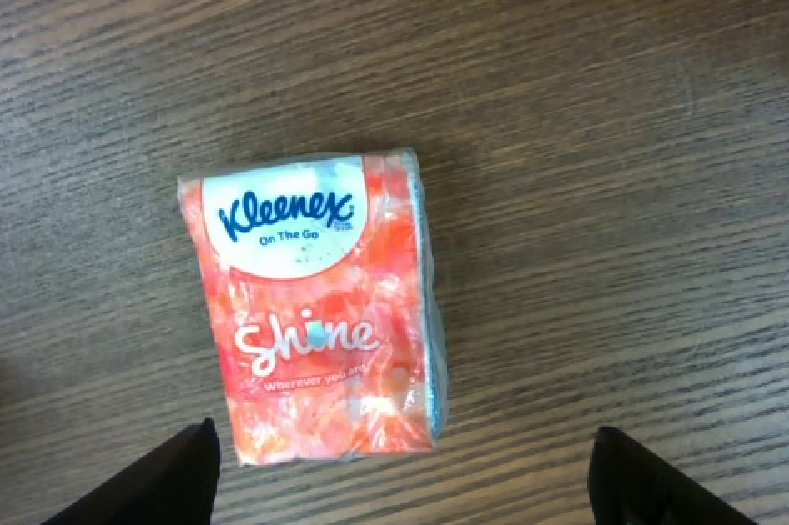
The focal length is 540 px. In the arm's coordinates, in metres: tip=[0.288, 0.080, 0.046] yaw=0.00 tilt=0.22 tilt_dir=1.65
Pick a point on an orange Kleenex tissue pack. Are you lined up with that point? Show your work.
Orange Kleenex tissue pack: at (319, 304)
Where the gripper would land: (406, 371)
Gap right in the picture ≈ -0.020 m
Gap up in the picture ≈ 0.017 m
Picture right, in the arm's axes = (cos(yaw), sin(yaw)) = (cos(0.00), sin(0.00)) = (1.000, 0.000)
Picture up, in the arm's axes = (-sin(yaw), cos(yaw)) = (0.000, 1.000)
Move = gap right × picture right + gap up × picture up = -0.020 × (1.000, 0.000) + 0.017 × (0.000, 1.000) = (-0.020, 0.017) m
Goal = tip + move = (0.288, 0.080) + (-0.020, 0.017) = (0.268, 0.097) m
Length of the move = √((-0.020)² + 0.017²) = 0.026 m
Lined up (within 0.02 m)? 0.026 ≥ 0.02, so no
